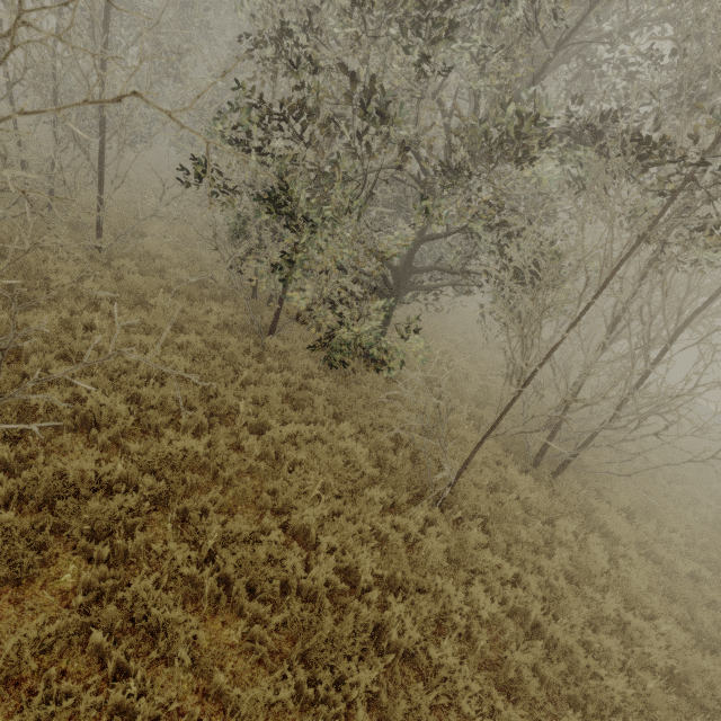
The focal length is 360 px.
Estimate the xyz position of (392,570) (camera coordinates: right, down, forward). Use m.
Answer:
(0.46, 3.04, 5.21)

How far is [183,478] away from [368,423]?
4082 mm

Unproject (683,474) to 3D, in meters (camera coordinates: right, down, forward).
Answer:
(10.95, 3.88, 12.23)

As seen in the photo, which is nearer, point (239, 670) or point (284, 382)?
point (239, 670)

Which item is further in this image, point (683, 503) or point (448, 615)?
point (683, 503)

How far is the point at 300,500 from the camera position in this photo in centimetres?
552

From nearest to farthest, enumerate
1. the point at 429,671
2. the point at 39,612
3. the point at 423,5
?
the point at 39,612 < the point at 429,671 < the point at 423,5

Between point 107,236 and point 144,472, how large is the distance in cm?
959

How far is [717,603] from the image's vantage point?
23.8 feet

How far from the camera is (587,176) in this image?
5660mm

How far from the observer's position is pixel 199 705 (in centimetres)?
345

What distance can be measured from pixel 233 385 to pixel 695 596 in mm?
9857

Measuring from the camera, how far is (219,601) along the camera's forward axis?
4195 mm

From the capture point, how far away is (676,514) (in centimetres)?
1006

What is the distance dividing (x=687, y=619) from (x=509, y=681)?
4.58 m

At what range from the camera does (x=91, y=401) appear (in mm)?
5199

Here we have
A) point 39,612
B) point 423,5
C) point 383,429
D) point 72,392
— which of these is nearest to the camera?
point 39,612

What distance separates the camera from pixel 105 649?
11.1 feet

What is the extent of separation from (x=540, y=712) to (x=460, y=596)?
1.46 meters

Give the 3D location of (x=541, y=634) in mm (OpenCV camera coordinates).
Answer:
(2704, 4102, 5391)

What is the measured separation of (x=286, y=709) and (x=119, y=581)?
2.18 m

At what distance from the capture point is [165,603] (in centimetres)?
370

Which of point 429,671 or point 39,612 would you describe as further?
point 429,671
